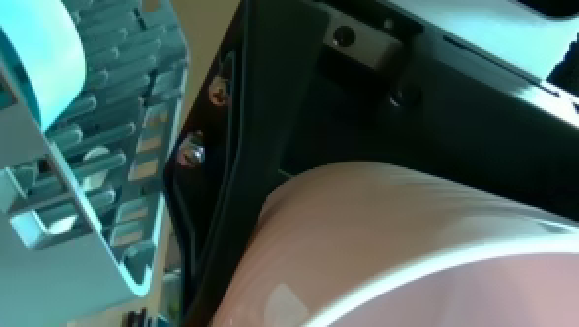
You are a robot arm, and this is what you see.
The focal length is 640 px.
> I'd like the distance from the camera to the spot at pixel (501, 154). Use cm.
15.3 centimetres
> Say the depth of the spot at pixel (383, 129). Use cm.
15.6 centimetres
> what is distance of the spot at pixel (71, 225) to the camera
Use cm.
38.9 centimetres
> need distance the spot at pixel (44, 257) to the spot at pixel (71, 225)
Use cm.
2.7 centimetres
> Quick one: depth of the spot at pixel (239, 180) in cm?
12.2 centimetres
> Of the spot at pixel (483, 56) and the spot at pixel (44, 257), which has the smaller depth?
the spot at pixel (483, 56)
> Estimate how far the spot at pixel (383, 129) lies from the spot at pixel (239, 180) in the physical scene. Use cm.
4.8 centimetres
